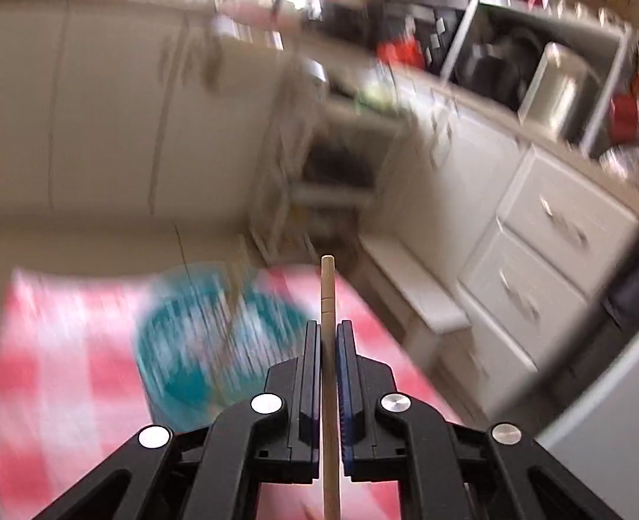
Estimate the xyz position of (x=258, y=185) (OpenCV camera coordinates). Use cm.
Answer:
(-22.5, -27.3, 129.2)

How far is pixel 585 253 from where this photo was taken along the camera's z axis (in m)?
0.668

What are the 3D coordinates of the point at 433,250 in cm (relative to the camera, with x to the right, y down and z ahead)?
(35.5, -2.8, 108.7)

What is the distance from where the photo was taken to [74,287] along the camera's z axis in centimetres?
37.6

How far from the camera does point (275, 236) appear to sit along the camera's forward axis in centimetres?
119.1

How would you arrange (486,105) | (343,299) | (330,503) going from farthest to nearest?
1. (486,105)
2. (343,299)
3. (330,503)

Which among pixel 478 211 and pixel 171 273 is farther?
pixel 171 273

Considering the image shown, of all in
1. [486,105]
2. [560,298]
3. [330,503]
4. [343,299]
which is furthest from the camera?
[486,105]

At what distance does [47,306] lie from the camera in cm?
33.3

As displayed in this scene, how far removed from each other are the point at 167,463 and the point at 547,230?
2.991 ft

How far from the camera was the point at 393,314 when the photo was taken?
42.92 inches

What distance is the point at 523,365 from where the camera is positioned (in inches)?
31.49

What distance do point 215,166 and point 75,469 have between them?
3.564ft

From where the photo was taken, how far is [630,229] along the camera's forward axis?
1.853ft

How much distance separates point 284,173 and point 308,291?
0.689 m

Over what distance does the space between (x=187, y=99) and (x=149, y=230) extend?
498 millimetres

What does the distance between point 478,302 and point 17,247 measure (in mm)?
1440

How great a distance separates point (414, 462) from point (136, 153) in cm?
118.5

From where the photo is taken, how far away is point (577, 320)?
0.692 metres

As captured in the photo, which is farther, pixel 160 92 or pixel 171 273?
pixel 171 273

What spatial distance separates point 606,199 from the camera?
61.0 centimetres

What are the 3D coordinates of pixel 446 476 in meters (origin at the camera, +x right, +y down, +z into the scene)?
(0.024, 0.042, 0.057)

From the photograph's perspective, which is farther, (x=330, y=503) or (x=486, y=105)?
(x=486, y=105)
